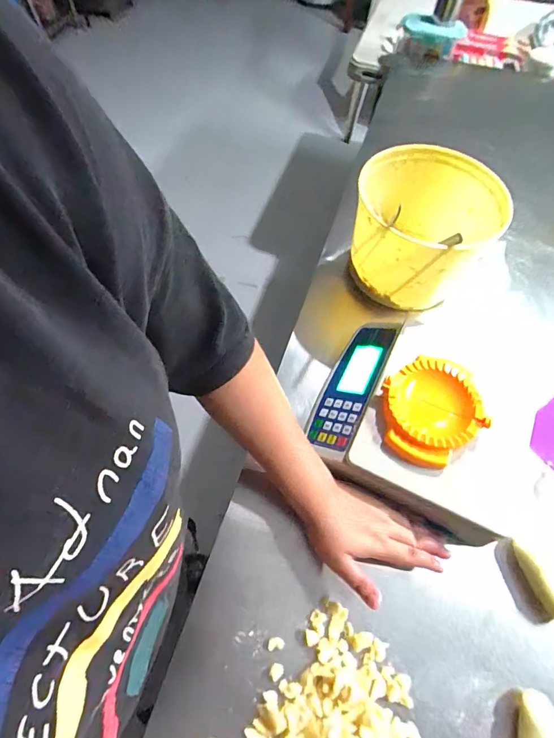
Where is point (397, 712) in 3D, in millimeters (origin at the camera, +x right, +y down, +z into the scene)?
(112, 318, 373)

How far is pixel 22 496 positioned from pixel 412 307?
553mm

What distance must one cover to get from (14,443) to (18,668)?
0.10 meters

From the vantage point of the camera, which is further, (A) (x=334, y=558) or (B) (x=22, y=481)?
(A) (x=334, y=558)

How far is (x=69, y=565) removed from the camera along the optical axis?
0.15 metres

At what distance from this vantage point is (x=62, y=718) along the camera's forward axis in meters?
0.18

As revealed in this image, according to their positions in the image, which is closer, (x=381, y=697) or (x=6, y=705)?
(x=6, y=705)

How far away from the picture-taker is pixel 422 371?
45.8cm

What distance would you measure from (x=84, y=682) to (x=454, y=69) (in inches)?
57.88

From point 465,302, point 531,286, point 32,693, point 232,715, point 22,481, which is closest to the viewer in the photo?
point 22,481

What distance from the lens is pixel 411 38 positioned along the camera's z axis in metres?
1.11

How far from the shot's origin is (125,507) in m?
0.17

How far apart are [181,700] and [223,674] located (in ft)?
0.14

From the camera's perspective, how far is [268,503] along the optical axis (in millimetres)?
518

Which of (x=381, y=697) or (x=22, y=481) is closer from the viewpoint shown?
(x=22, y=481)

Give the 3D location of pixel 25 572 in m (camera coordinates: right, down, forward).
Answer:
(-0.089, 0.072, 0.143)

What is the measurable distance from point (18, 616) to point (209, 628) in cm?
29.9

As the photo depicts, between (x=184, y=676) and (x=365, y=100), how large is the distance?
2875 millimetres

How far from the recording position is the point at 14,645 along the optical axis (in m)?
0.16

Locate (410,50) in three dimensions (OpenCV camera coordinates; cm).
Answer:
(37.3, -89.3, 113.2)

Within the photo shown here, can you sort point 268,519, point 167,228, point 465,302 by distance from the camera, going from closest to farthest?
point 167,228, point 268,519, point 465,302

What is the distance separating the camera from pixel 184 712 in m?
0.37

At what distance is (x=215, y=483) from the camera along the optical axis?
727mm
